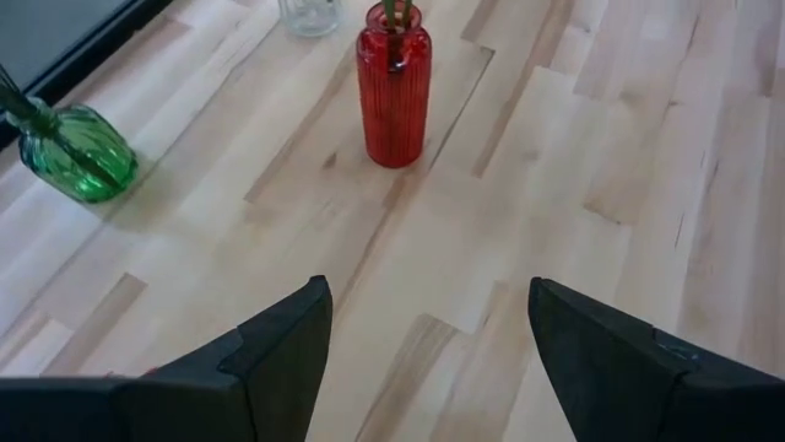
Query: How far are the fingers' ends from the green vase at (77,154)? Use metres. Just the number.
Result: 0.336
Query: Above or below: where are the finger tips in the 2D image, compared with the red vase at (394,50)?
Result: below
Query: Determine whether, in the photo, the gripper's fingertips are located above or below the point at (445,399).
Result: above
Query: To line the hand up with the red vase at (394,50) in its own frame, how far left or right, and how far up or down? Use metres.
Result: left 0.012; up 0.073
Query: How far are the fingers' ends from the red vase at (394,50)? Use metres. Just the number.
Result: 0.195
